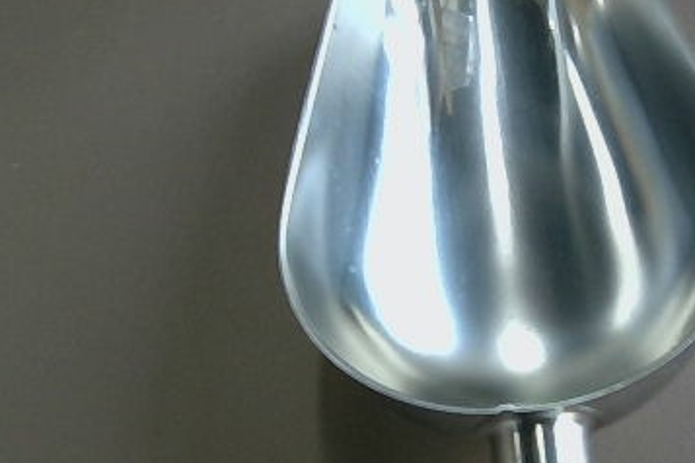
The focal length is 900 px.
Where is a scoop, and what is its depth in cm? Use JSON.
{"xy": [512, 236], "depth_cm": 20.4}
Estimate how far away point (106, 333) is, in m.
0.228
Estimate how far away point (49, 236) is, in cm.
23.9
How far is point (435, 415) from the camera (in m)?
0.164
